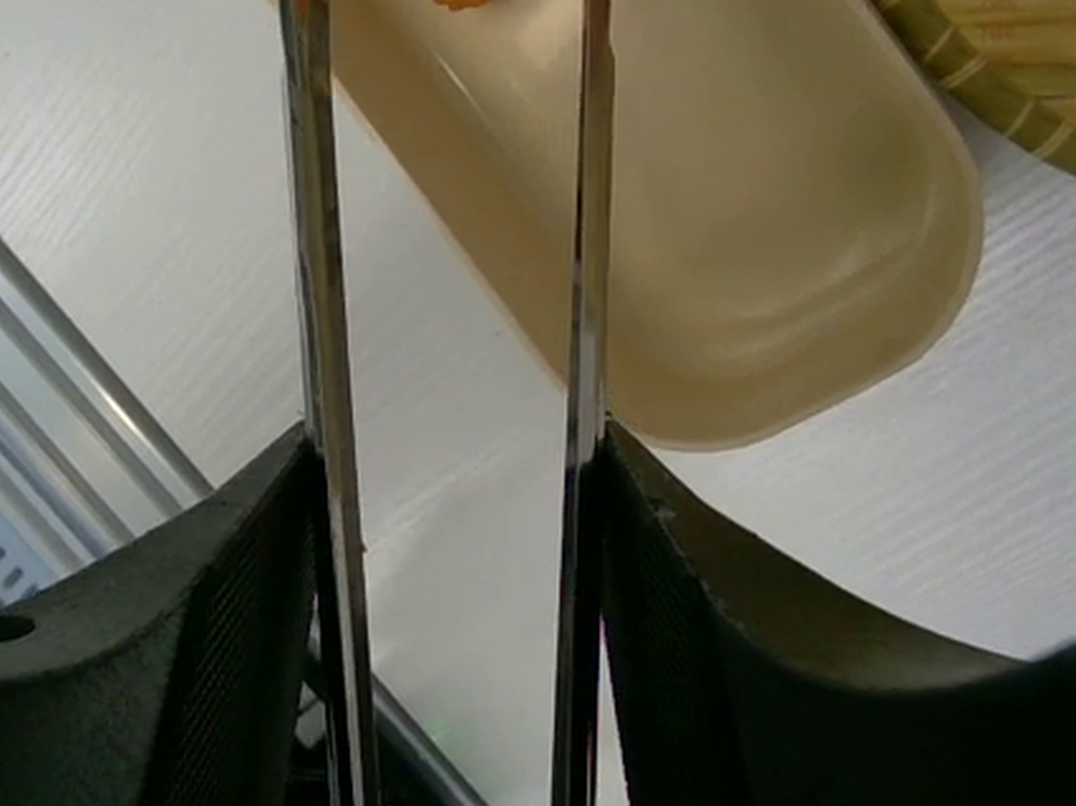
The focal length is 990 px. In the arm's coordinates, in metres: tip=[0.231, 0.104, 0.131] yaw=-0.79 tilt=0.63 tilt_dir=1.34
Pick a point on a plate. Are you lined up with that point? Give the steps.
Plate: pixel (795, 177)
Going straight down, the gripper lands at: (631, 235)
Error right in the image ~ 0.039 m
Error up in the image ~ 0.019 m
Image right, in the arm's axes = (cos(yaw), sin(yaw)) = (cos(-0.79), sin(-0.79)) = (0.704, -0.710)
Image up, in the arm's axes = (-sin(yaw), cos(yaw)) = (0.710, 0.704)
Move = error right * image right + error up * image up = 0.039 * (0.704, -0.710) + 0.019 * (0.710, 0.704) = (0.041, -0.014) m
Target = tip + move = (0.231, 0.104) + (0.041, -0.014) = (0.272, 0.090) m
Length of the move = sqrt(0.041**2 + (-0.014)**2) = 0.043 m
Lined up (within 0.02 m)? 0.043 >= 0.02, so no
